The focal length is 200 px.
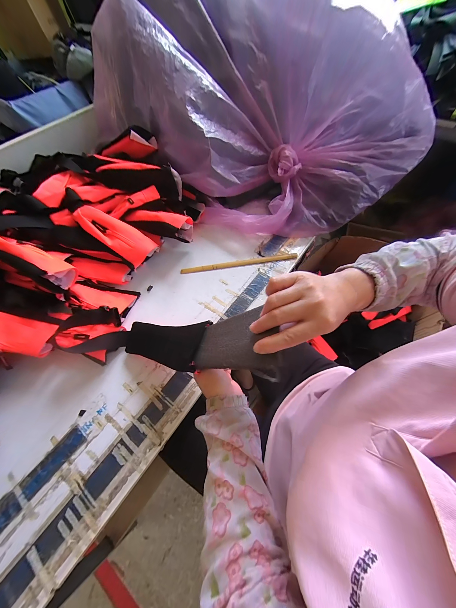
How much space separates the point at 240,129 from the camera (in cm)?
59.5

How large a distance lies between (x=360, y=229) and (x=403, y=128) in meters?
0.708

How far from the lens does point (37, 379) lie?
0.458 metres

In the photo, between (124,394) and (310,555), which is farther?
(124,394)

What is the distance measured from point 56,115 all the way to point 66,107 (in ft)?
0.301

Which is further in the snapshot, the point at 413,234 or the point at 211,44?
the point at 413,234

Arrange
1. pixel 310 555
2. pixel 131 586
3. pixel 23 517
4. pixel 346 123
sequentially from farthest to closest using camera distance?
pixel 131 586, pixel 346 123, pixel 23 517, pixel 310 555

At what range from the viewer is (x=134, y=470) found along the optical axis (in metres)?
0.370

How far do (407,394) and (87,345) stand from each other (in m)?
0.546

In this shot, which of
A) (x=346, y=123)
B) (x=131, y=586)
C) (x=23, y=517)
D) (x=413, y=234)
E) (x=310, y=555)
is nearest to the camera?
(x=310, y=555)

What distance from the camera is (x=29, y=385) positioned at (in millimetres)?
451

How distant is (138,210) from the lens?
56.4 cm

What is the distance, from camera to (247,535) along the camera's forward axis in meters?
0.220

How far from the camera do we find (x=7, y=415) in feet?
1.375

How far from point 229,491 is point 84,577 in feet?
2.729

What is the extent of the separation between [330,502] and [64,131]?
1104 mm

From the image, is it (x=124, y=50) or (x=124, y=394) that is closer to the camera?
(x=124, y=394)

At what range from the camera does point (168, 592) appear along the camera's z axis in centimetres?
77.0

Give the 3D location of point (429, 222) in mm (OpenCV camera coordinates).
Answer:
(1094, -443, 1080)

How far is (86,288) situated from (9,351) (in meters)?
0.194

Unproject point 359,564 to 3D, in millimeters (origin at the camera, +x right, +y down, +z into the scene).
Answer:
(90, 178, 136)

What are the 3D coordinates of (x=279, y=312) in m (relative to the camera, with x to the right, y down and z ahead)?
(0.057, 0.010, 0.222)

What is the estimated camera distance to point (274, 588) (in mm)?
193
